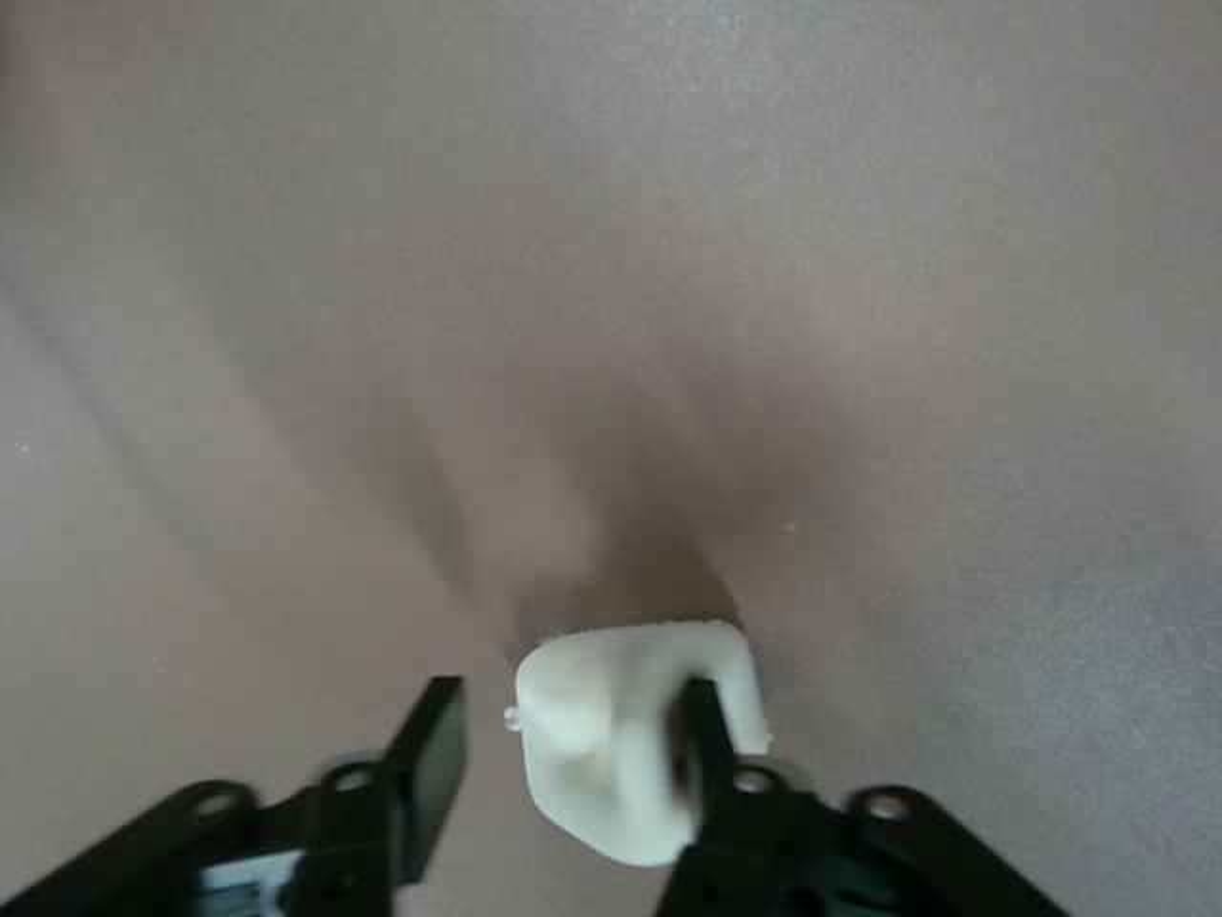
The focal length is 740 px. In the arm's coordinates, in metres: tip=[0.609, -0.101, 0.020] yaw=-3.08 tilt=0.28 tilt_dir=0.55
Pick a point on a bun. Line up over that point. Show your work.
Bun: at (631, 734)
Going straight down, the gripper lands at: (570, 746)
Offset right in the image ≈ 0.018 m
Offset up in the image ≈ 0.013 m
Image right, in the arm's axes = (cos(yaw), sin(yaw)) = (cos(-3.08), sin(-3.08)) = (-0.998, -0.062)
Image up, in the arm's axes = (-sin(yaw), cos(yaw)) = (0.062, -0.998)
Move = offset right · image right + offset up · image up = 0.018 · (-0.998, -0.062) + 0.013 · (0.062, -0.998) = (-0.017, -0.014) m
New position = tip + move = (0.609, -0.101) + (-0.017, -0.014) = (0.592, -0.115) m
Length of the move = √((-0.017)² + (-0.014)²) = 0.022 m
Lined up before moving (within 0.02 m)? 0.022 ≥ 0.02, so no
